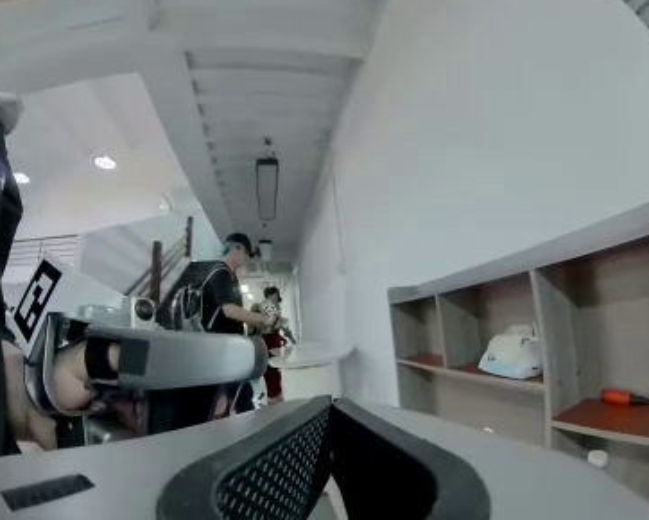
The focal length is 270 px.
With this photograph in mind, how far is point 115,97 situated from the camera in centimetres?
228.7

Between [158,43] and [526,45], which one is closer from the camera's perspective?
[526,45]

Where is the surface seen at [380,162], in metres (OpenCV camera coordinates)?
(0.286, -0.500, 1.323)

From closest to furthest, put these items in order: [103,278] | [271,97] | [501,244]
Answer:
[501,244] < [271,97] < [103,278]

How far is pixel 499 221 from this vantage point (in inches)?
24.33

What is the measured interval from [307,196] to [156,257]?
9.153ft

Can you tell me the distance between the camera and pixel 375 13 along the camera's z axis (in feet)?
3.84

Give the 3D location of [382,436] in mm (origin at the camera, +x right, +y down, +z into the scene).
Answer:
(19, 57, 78)

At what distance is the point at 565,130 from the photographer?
1.332ft

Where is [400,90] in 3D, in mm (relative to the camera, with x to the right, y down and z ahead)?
(335, -758, 1069)

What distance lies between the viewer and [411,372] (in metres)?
0.92

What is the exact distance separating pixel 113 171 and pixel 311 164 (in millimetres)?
3069

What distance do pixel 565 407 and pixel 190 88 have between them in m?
2.31

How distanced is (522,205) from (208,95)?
2072mm

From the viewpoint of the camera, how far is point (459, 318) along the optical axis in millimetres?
676

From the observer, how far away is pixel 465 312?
0.68m

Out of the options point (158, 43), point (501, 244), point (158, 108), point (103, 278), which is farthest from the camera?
point (103, 278)

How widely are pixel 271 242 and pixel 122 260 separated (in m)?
2.25

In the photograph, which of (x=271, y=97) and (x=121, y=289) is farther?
(x=121, y=289)

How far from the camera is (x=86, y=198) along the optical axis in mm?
3012

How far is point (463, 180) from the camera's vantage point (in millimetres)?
744

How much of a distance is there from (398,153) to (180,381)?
1.21m

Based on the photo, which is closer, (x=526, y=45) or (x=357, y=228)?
(x=526, y=45)
